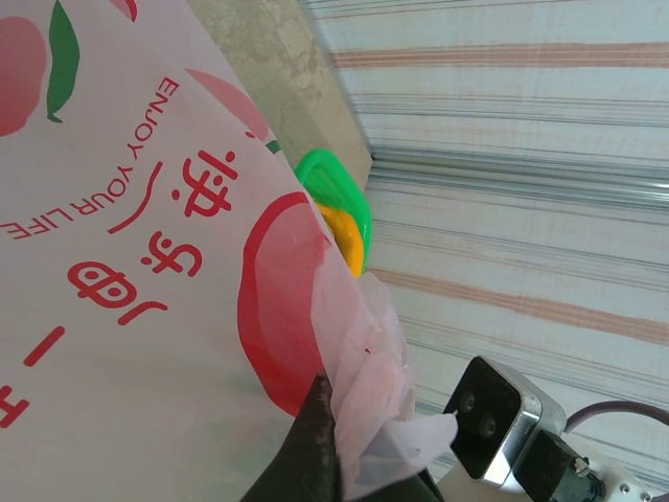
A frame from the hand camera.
1. Does the gap between the lens and the spot at (x=420, y=220) exceed 200 centimetres?
no
2. What depth does the camera see the spot at (x=353, y=76) at?
roughly 70.0 centimetres
3. Kindly provide the distance between the spot at (x=300, y=101) and the spot at (x=450, y=278).
roughly 45.2 centimetres
4. Say the depth of the spot at (x=300, y=101).
roughly 57.1 centimetres
5. Say the depth of the spot at (x=539, y=408).
roughly 15.8 centimetres
6. At what distance from the camera does the spot at (x=576, y=455) appear?
roughly 14.7 centimetres
